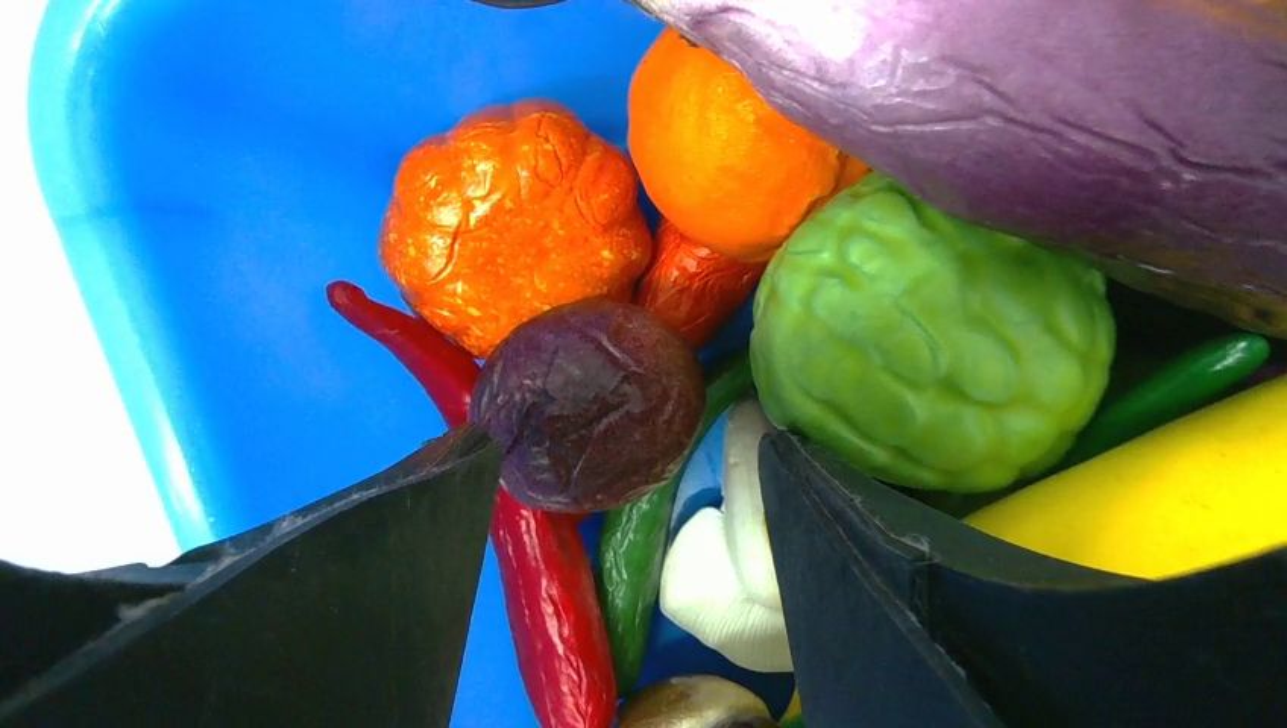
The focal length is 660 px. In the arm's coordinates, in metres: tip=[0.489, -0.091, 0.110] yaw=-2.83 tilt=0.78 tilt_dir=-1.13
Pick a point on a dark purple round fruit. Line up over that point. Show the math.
Dark purple round fruit: pixel (588, 393)
Going straight down, the gripper lands at: (631, 435)
Offset right in the picture: about -0.009 m
Offset up in the picture: about 0.010 m
Picture right, in the arm's axes = (cos(yaw), sin(yaw)) = (cos(-2.83), sin(-2.83)) = (-0.952, -0.307)
Picture up, in the arm's axes = (-sin(yaw), cos(yaw)) = (0.307, -0.952)
Move = offset right * picture right + offset up * picture up = -0.009 * (-0.952, -0.307) + 0.010 * (0.307, -0.952) = (0.012, -0.007) m
Target = tip + move = (0.489, -0.091) + (0.012, -0.007) = (0.501, -0.098) m
Length of the move = sqrt(0.012^2 + (-0.007)^2) = 0.014 m
Lined up before moving (within 0.02 m)? 0.014 < 0.02, so yes
